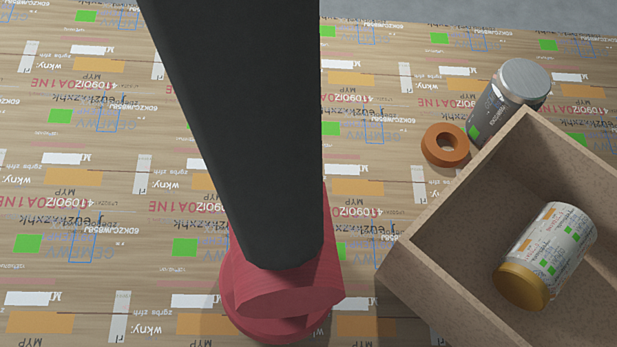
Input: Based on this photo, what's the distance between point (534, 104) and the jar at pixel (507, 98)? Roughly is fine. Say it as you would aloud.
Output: Thirty-five millimetres
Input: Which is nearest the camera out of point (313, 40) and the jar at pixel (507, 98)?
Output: Point (313, 40)
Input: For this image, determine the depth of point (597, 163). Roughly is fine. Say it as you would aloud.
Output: Six hundred forty-two millimetres
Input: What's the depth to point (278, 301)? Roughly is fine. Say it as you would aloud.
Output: Four hundred ninety-eight millimetres
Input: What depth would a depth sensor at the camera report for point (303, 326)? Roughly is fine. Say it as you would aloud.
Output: Five hundred ninety-nine millimetres
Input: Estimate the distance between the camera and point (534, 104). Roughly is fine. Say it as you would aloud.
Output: Six hundred eighty-six millimetres
